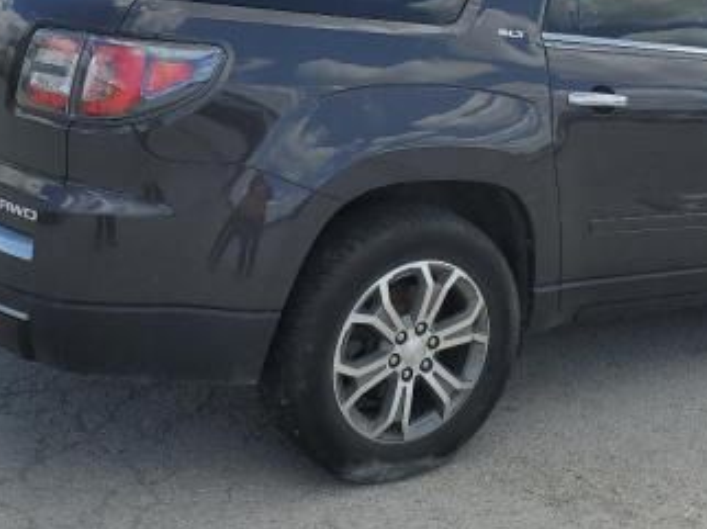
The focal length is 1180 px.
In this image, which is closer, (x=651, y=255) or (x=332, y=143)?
(x=332, y=143)

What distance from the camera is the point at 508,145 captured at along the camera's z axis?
3.44m

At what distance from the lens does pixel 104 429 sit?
3865 millimetres

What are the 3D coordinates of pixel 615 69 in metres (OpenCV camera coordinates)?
(0.83, -0.62, 3.66)

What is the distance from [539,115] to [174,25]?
114 centimetres

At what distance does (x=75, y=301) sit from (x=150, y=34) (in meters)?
0.70

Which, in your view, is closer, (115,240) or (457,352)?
(115,240)

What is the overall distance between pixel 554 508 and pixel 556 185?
3.16ft

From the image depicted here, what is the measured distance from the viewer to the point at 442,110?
3309 mm

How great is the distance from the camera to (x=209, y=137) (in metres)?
3.01

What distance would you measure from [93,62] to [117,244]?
1.51 feet

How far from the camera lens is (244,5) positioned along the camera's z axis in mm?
3086

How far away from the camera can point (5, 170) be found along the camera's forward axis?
3206 mm

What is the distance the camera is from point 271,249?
3.11 m

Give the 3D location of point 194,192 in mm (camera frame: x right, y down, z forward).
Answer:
(-402, -186, 3030)

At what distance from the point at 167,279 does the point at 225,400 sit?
112cm

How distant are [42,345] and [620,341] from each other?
2.57 meters

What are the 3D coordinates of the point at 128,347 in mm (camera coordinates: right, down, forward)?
(-579, 213, 3137)

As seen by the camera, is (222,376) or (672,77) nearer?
(222,376)

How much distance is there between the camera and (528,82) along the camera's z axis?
3.47 meters

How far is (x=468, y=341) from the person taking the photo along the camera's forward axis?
11.7 ft
